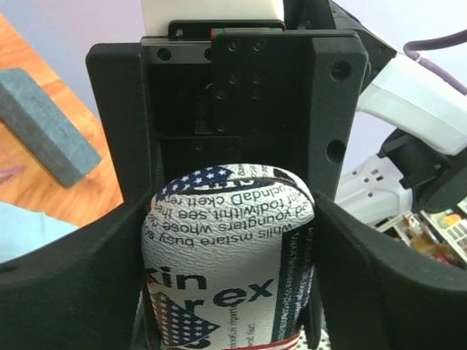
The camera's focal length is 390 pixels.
Q1. Measure the sideways offset of the light blue cloth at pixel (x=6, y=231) from the jaws. I need it in m. Return JSON. Positive means right.
A1. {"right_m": -0.218}

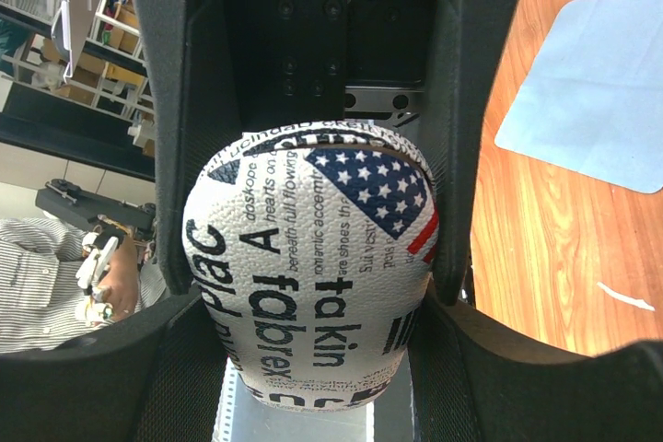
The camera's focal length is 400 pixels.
Q2. Measure the sideways offset of the light blue cloth at pixel (x=625, y=87) from the jaws. I need it in m. Return JSON. Count right as positive.
A2. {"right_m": 0.214}

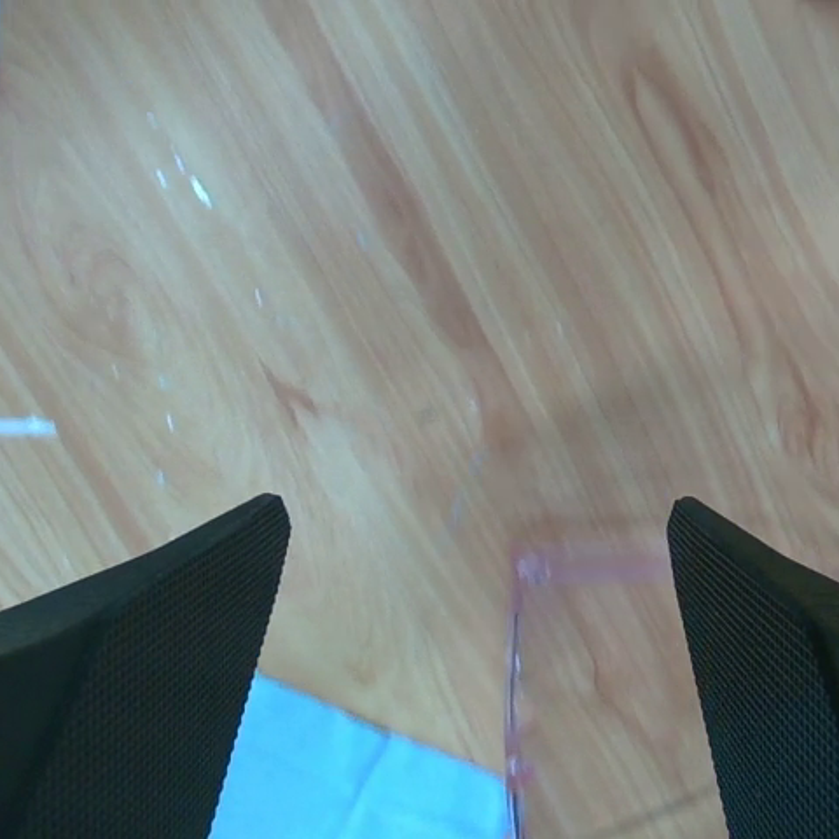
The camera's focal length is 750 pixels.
Q3. Measure the sideways offset of the light blue cloth at pixel (x=332, y=778) from the jaws. I need it in m. Return JSON. Use signs: + is right.
A3. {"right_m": -0.062}

